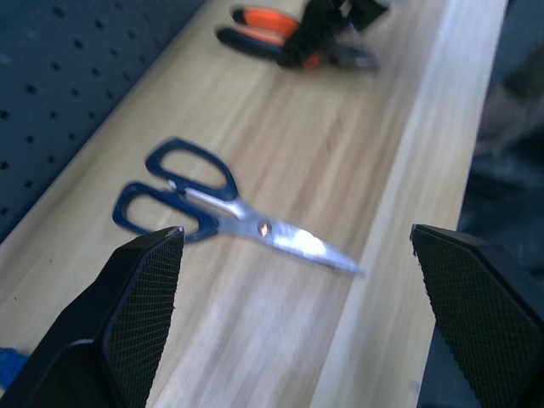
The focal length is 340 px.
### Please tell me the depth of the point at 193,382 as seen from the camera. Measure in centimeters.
19.5 cm.

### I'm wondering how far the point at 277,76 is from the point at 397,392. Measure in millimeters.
Roughly 260 mm.

